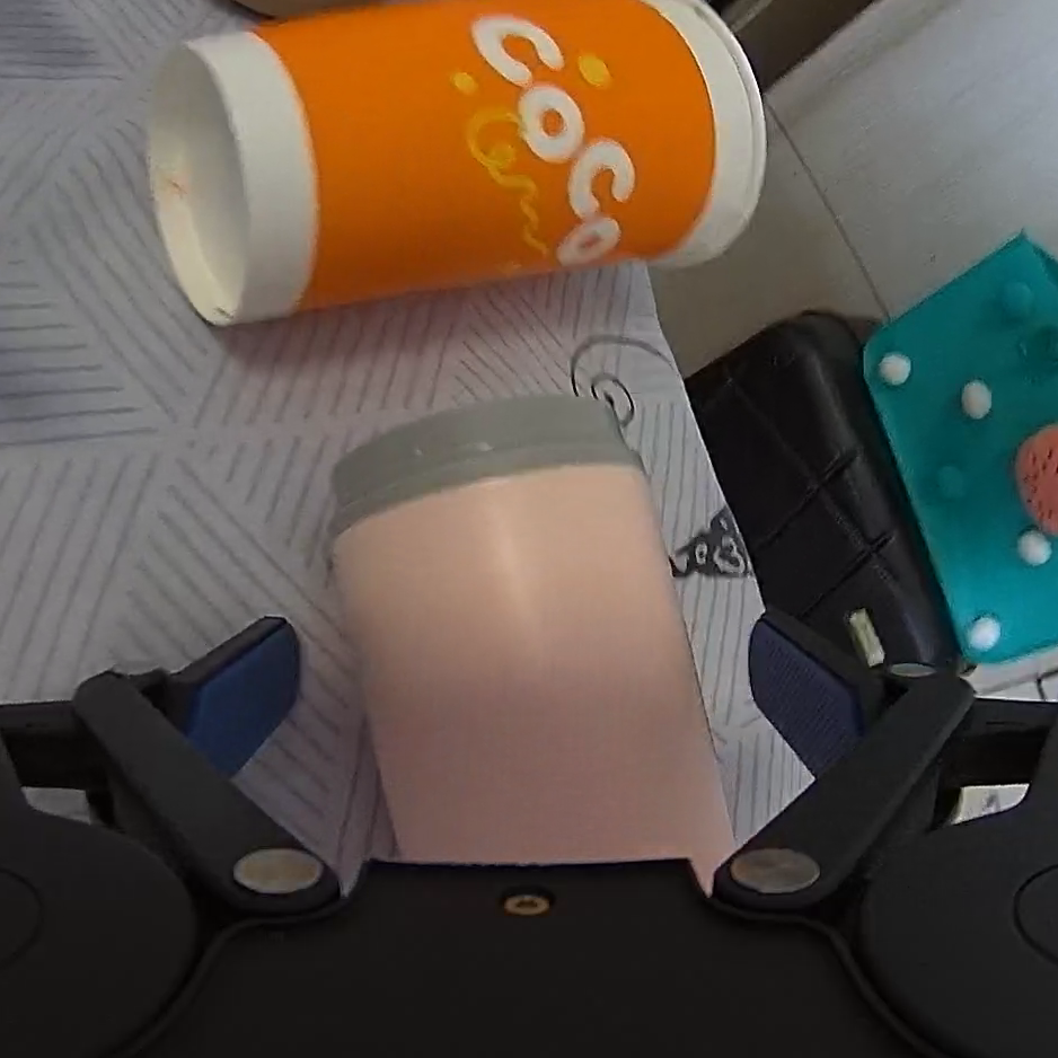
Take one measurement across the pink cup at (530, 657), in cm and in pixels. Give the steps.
Physical size ≈ 5.7 cm
Opposite edges: (364, 697), (682, 622)
Apparent size = √((682 - 364)² + (697 - 622)²) = 327 px
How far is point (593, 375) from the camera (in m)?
0.24
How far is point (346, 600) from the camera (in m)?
0.15
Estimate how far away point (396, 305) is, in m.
0.21
